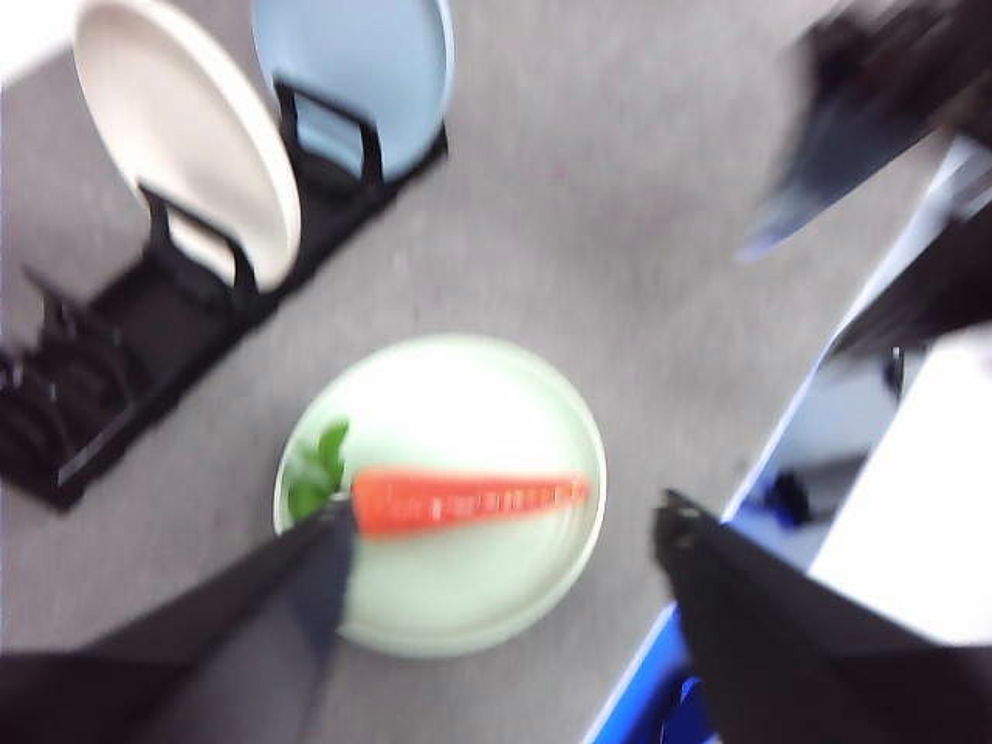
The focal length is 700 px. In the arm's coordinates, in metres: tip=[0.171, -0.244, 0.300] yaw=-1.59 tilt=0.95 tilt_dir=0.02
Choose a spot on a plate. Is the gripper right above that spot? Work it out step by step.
Plate: at (451, 589)
Spot straight below the gripper: (548, 729)
Gap right in the image ~ -0.052 m
Gap up in the image ~ 0.072 m
Image right, in the arm's axes = (cos(yaw), sin(yaw)) = (cos(-1.59), sin(-1.59)) = (-0.019, -1.000)
Image up, in the arm's axes = (-sin(yaw), cos(yaw)) = (1.000, -0.019)
Move = gap right * image right + gap up * image up = -0.052 * (-0.019, -1.000) + 0.072 * (1.000, -0.019) = (0.073, 0.051) m
Target = tip + move = (0.171, -0.244) + (0.073, 0.051) = (0.244, -0.193) m
Length of the move = sqrt(0.073**2 + 0.051**2) = 0.089 m
Lined up (within 0.02 m)? 0.089 >= 0.02, so no
